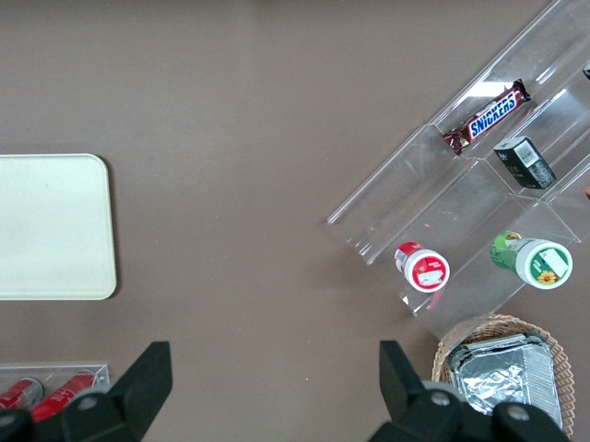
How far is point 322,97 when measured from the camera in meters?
0.59

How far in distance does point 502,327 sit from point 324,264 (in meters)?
0.30

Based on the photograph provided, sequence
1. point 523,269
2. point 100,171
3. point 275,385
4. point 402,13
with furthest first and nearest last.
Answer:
point 275,385 > point 100,171 > point 402,13 > point 523,269

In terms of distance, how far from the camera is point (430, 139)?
591 millimetres

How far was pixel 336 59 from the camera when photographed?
0.58m

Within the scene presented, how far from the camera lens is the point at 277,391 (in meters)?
0.67

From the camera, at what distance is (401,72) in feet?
1.92

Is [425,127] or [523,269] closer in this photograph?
[523,269]

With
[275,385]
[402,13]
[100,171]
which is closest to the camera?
[402,13]

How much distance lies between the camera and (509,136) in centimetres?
56.5

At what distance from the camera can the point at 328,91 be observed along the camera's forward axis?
592mm

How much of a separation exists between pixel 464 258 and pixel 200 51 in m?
0.55

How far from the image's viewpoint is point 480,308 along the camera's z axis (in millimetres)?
557

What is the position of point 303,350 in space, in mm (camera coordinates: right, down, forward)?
(5, 236, 653)

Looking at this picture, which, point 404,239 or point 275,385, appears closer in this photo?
point 404,239

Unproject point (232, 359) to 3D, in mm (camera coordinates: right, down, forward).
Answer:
(-122, 255, 661)

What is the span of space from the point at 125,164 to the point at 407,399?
0.63m

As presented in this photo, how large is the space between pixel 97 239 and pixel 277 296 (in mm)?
329

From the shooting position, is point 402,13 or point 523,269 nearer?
point 523,269

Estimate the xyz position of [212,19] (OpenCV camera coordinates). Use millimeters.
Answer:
(-140, -316, 584)

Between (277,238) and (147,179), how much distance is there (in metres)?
0.24

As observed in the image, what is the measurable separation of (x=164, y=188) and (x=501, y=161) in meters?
0.54

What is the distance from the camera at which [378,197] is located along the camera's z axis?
0.61 meters
